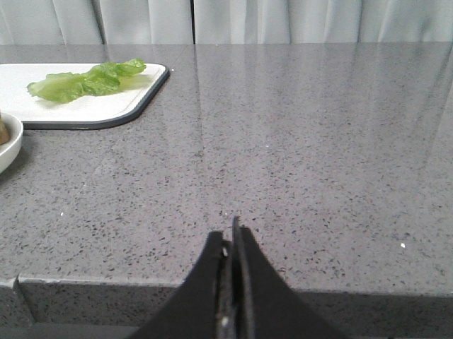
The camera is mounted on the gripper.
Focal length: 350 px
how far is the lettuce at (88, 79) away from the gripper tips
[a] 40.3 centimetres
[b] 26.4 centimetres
a
